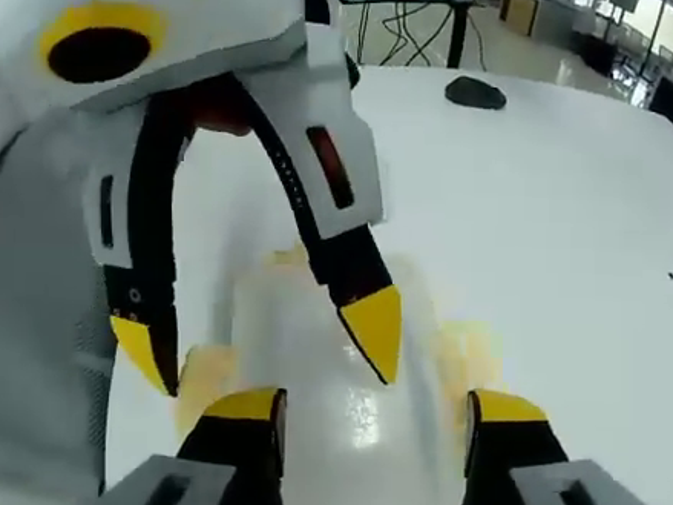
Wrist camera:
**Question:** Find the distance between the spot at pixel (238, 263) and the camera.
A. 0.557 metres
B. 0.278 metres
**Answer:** B

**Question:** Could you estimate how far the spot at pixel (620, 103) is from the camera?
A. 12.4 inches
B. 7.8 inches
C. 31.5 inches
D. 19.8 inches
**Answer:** D

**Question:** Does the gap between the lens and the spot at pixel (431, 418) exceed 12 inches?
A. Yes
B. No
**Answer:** B

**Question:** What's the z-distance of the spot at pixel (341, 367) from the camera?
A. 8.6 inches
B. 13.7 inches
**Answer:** A

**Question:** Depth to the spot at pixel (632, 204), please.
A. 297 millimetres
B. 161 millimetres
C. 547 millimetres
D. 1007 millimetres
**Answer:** A

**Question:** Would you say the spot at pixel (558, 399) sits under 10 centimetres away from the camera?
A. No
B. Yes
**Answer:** A

